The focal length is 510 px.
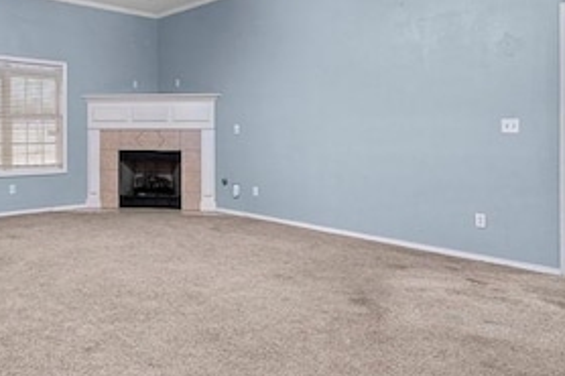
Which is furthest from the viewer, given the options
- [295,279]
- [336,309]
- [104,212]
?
[104,212]

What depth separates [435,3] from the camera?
485cm

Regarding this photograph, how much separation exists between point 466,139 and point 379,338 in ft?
8.05

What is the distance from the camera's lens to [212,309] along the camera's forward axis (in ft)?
10.3

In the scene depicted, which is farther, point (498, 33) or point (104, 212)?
point (104, 212)

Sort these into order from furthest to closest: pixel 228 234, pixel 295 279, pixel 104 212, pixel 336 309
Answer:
pixel 104 212 → pixel 228 234 → pixel 295 279 → pixel 336 309

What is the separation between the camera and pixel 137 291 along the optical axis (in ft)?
11.0

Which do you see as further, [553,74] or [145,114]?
[145,114]

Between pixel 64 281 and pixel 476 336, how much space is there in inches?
97.9

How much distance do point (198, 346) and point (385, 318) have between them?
1173 millimetres

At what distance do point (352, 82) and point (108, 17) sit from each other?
3.58m

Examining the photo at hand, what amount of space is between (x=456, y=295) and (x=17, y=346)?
109 inches

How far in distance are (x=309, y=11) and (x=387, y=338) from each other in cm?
381

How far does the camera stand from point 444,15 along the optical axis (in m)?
4.82

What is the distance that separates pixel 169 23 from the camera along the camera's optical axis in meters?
7.16

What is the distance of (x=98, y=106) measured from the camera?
653 centimetres

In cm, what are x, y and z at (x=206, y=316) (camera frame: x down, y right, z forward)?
(73, -48, 304)

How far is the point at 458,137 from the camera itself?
4.89m

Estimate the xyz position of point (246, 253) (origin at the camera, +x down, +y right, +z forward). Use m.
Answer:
(0.55, -0.37, 4.63)

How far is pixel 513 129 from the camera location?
464cm

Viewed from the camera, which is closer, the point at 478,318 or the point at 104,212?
the point at 478,318

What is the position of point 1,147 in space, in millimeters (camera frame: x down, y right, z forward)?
(-482, -3539, 5690)

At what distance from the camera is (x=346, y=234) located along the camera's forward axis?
562 cm
